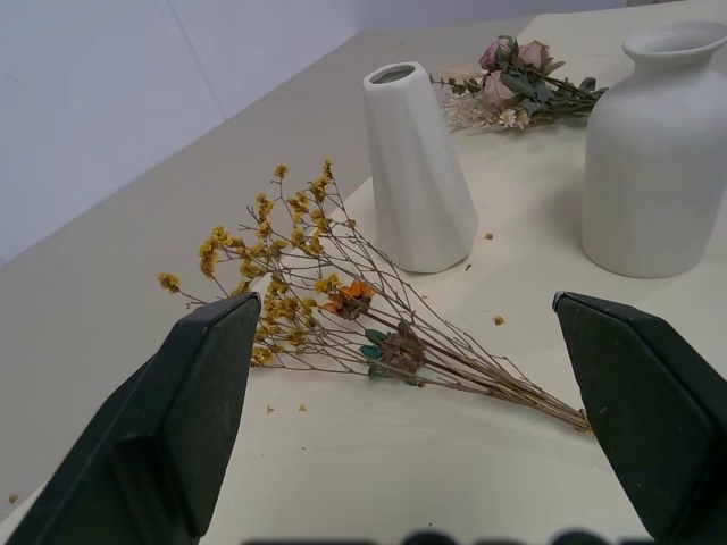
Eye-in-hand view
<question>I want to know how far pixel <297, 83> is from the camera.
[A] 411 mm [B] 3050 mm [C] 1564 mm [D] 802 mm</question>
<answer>D</answer>
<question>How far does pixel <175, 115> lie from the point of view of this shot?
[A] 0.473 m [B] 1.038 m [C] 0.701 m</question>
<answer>C</answer>
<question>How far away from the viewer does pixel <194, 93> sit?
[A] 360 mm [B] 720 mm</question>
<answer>B</answer>
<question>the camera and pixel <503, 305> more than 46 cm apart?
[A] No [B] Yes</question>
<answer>A</answer>
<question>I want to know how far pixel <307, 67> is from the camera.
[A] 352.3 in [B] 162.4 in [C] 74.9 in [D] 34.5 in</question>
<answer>D</answer>
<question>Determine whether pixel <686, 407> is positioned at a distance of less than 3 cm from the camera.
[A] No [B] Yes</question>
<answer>A</answer>
